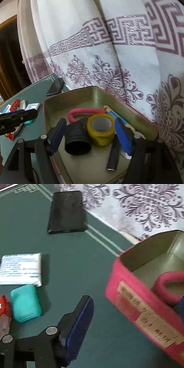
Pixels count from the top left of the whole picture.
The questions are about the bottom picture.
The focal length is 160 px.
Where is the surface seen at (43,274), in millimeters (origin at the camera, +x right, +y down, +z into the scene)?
(-78, -1, 253)

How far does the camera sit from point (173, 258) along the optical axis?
279 millimetres

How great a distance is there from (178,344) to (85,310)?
0.109 meters

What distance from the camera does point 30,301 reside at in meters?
0.208

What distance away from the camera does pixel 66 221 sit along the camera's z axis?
1.054 ft

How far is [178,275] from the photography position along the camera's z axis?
22.6 centimetres

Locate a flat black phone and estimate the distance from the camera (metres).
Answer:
[68, 212], 0.339 metres

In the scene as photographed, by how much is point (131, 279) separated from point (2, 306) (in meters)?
0.170

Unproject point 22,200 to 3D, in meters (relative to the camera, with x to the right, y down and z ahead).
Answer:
(-0.205, -0.194, 0.388)

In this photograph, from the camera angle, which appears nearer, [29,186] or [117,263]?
[117,263]

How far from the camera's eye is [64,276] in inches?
9.88

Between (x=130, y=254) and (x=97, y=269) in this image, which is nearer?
(x=130, y=254)

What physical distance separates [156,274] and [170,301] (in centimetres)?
6.5

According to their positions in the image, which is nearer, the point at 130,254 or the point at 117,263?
the point at 117,263

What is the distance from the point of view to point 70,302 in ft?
0.738

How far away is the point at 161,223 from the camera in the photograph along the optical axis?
283 mm

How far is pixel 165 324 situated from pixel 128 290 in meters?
0.053

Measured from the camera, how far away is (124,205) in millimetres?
286

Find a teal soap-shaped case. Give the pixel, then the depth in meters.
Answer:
(26, 303), 0.206 meters
